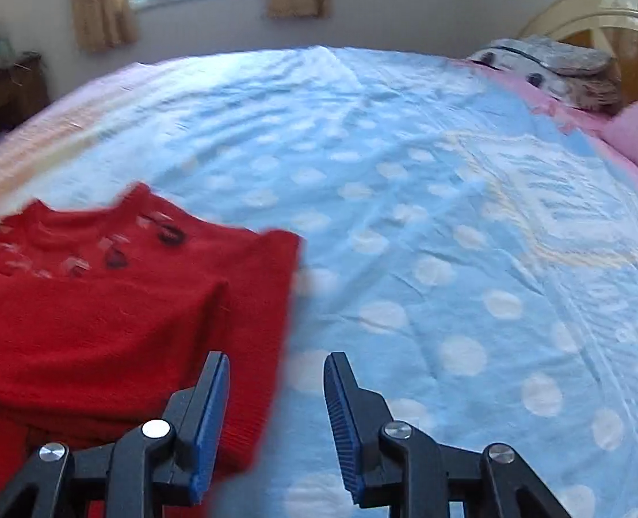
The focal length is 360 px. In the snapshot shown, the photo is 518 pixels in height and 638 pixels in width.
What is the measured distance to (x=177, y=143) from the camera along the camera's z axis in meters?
0.404

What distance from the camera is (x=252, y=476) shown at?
132mm

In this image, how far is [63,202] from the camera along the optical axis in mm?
308

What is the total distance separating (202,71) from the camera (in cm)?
81.0

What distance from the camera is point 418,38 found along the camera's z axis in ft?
5.423

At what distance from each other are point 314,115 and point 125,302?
15.18 inches

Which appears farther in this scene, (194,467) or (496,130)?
(496,130)

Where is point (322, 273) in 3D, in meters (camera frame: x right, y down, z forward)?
(0.002, 0.009, 0.234)

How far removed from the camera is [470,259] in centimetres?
24.4

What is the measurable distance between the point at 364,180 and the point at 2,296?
0.326 metres

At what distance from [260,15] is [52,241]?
1877 millimetres

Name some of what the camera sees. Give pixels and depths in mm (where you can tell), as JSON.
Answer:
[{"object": "sweater", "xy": [71, 312], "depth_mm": 176}, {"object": "cream headboard", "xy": [617, 7]}]

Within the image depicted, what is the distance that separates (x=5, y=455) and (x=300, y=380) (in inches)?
6.75

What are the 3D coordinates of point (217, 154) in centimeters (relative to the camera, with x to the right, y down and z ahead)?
(-11.3, -11.9, 37.7)

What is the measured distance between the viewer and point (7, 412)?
0.404 feet

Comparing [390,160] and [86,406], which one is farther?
[390,160]

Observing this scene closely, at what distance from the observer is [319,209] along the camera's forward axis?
29.2cm

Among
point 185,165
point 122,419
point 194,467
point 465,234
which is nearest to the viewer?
point 194,467
